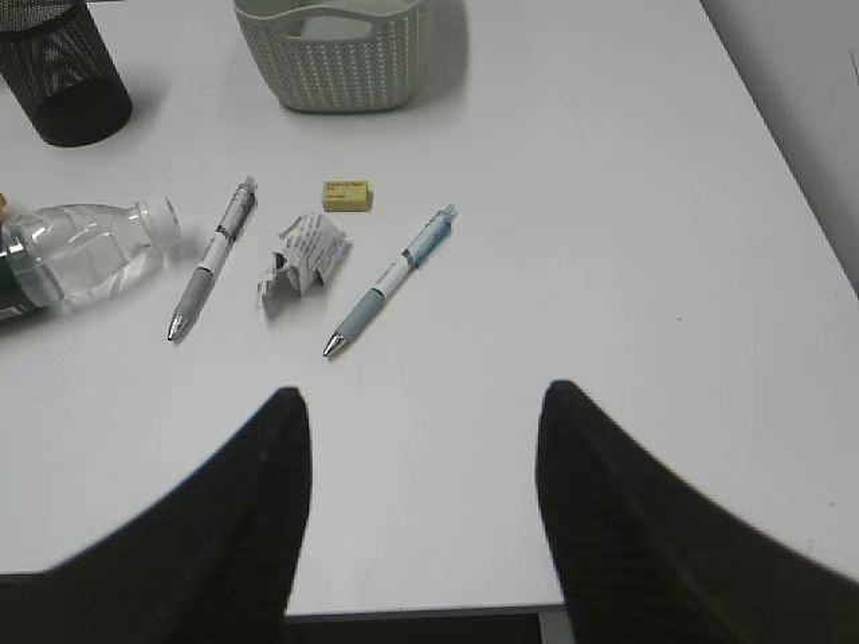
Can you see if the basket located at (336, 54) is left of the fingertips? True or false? True
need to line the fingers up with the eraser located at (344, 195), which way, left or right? Left.
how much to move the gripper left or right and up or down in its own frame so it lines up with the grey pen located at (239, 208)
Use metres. The in-plane displacement from the gripper axis to the grey pen located at (239, 208) amounts to 0.125 m left and 0.063 m down.
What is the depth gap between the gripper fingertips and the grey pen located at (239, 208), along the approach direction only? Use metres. Something like 0.355 m.
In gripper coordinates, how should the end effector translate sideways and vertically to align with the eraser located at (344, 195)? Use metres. The in-plane displacement from the gripper axis to the eraser located at (344, 195) amounts to 0.051 m left and 0.055 m down.
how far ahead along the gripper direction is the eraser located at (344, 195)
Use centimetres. About 35.9 cm.
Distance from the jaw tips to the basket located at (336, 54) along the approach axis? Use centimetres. Close to 41.6 cm.
